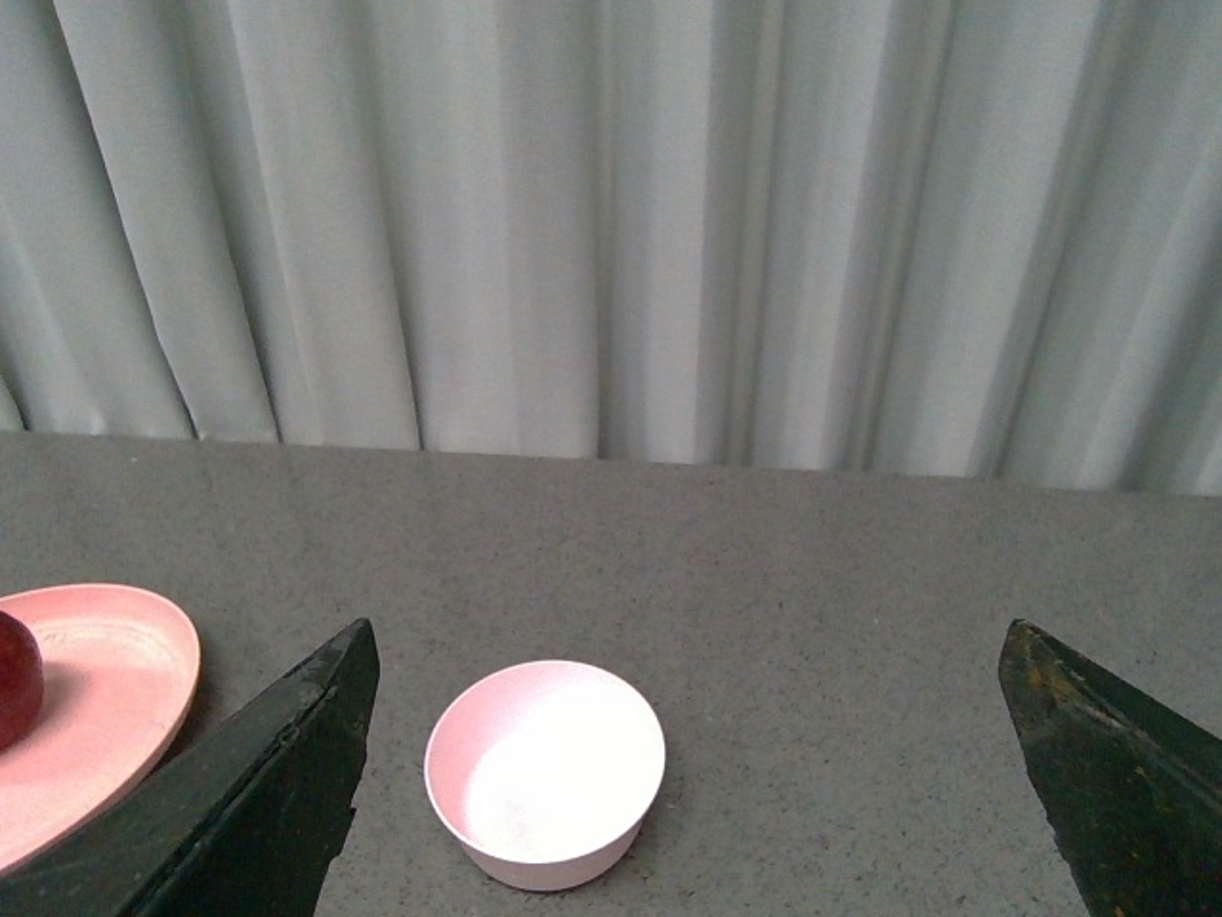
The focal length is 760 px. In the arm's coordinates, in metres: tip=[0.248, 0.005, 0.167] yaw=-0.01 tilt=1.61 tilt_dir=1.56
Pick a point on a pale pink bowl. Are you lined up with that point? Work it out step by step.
Pale pink bowl: at (545, 774)
Going straight down, the gripper lands: below the picture
Offset right in the picture ~ -0.054 m
Offset up in the picture ~ 0.219 m
Picture right, in the arm's axes = (cos(yaw), sin(yaw)) = (cos(-0.01), sin(-0.01)) = (1.000, -0.010)
Picture up, in the arm's axes = (-sin(yaw), cos(yaw)) = (0.010, 1.000)
Move = offset right * picture right + offset up * picture up = -0.054 * (1.000, -0.010) + 0.219 * (0.010, 1.000) = (-0.052, 0.220) m
Goal = tip + move = (0.248, 0.005) + (-0.052, 0.220) = (0.196, 0.225) m
Distance to move = sqrt((-0.052)**2 + 0.220**2) = 0.226 m
Lined up (within 0.02 m)? 0.226 >= 0.02, so no
